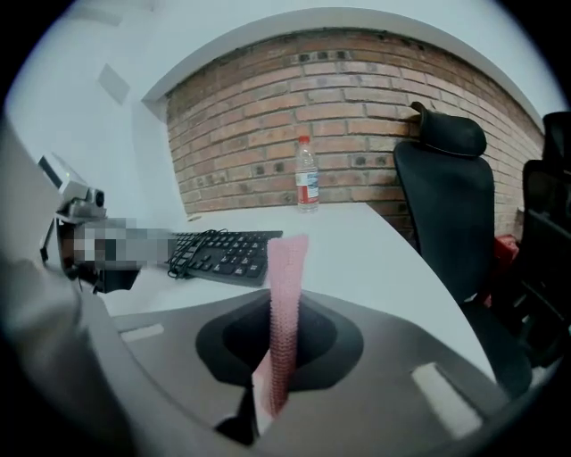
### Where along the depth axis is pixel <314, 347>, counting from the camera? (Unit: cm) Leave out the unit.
6.3

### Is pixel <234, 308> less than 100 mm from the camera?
yes

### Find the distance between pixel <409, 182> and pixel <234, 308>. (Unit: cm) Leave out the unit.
41.3

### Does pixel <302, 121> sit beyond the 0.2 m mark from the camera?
yes

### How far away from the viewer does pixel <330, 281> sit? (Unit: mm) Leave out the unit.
162

